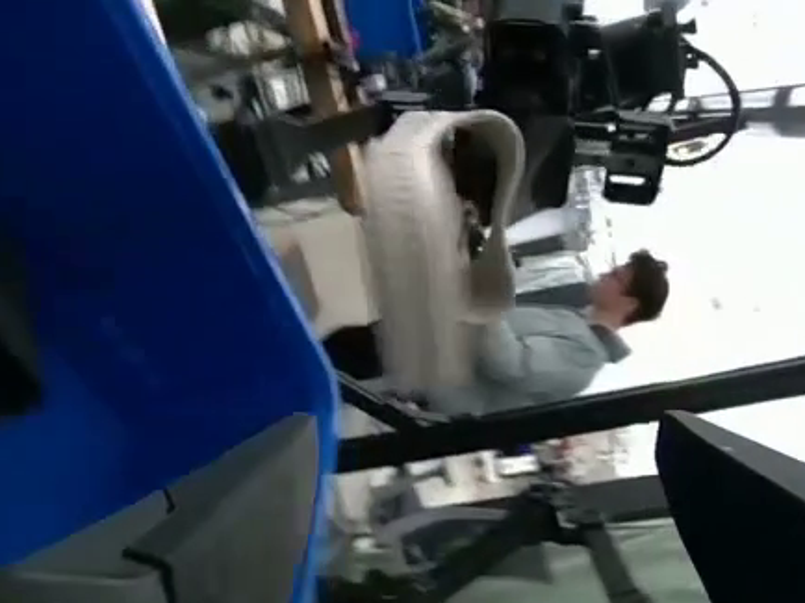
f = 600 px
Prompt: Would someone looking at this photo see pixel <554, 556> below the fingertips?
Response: yes

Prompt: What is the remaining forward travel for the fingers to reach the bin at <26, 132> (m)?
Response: 0.264

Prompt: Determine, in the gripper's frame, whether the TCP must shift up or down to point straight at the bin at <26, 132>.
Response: up

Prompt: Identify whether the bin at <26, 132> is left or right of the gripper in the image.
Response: left

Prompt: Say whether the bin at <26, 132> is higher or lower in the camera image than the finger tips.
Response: higher

